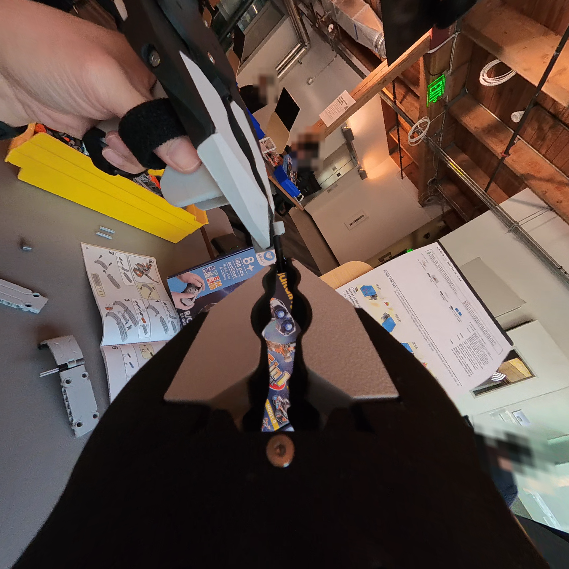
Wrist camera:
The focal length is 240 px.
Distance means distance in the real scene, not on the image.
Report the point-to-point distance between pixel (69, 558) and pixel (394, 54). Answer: Around 158.3 in
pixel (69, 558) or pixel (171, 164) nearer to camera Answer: Pixel (69, 558)
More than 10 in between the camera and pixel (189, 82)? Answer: Nope
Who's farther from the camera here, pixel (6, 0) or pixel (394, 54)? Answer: Pixel (394, 54)
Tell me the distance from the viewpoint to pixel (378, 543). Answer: Around 1.5 in
